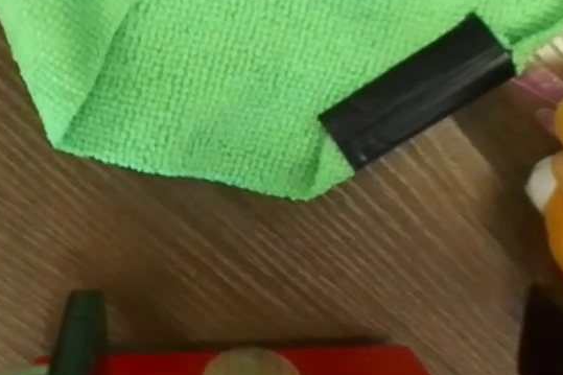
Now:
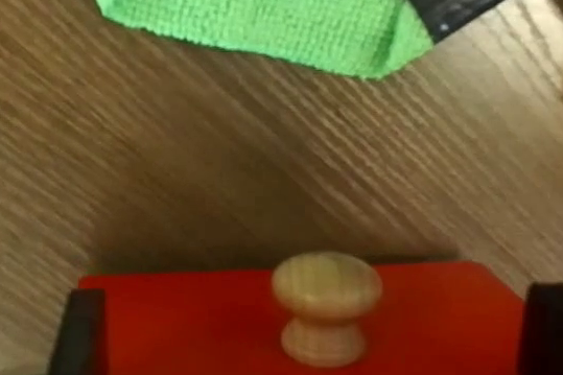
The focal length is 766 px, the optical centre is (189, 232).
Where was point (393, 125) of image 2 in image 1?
[322, 239]
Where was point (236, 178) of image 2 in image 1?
[179, 284]
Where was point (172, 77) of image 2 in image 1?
[119, 197]
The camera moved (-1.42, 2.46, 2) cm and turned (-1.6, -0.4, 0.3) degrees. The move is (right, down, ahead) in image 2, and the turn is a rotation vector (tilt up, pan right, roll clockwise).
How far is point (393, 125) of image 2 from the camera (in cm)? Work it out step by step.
Same point in image 1: (322, 239)
Lens distortion: small
With the camera's turn undone = (322, 239) rotated by (1.6, 0.4, -0.3) degrees = (328, 217)
Disparity in y = 217 - 125 = 92 px
Pixels from centre = 217 - 232 = -15 px
Depth = (focal length × move down - pixels from centre × move ahead) / disparity = (766 × 2.46 - (-15) × 2) / 92 = (1884.36 - (-30)) / 92 = 1914.36 / 92 = 20.8 cm
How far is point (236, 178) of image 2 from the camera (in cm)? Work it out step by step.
Same point in image 1: (179, 284)
Lens distortion: small
With the camera's turn undone = (179, 284) rotated by (1.6, 0.4, -0.3) degrees = (185, 263)
Disparity in y = 263 - 178 = 85 px
Pixels from centre = 263 - 232 = 31 px
Depth = (focal length × move down - pixels from centre × move ahead) / disparity = (766 × 2.46 - 31 × 2) / 85 = (1884.36 - 62) / 85 = 1822.36 / 85 = 21.4 cm
